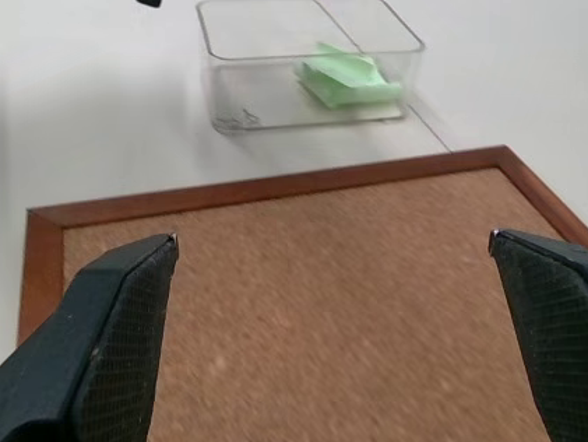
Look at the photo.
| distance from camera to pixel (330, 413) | 21.3 cm. |
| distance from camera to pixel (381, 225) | 29.4 cm. |
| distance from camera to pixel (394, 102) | 40.3 cm. |
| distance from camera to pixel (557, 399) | 8.2 cm. |
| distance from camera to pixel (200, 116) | 37.5 cm. |
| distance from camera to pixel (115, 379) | 6.7 cm. |
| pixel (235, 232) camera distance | 28.0 cm. |
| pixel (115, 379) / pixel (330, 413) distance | 16.0 cm. |
